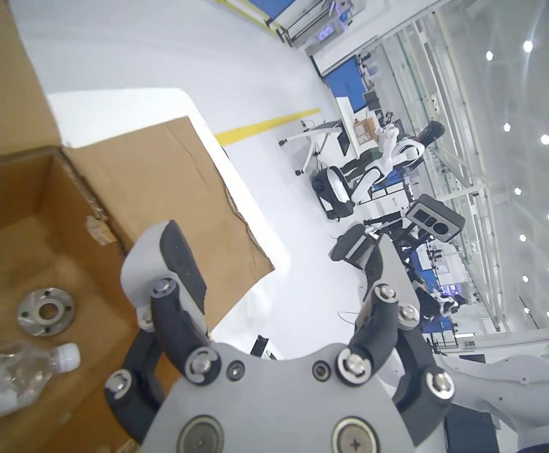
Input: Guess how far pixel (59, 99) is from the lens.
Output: roughly 0.29 m
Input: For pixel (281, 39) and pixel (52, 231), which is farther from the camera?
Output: pixel (281, 39)
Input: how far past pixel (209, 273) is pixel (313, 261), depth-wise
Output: roughly 1.95 m
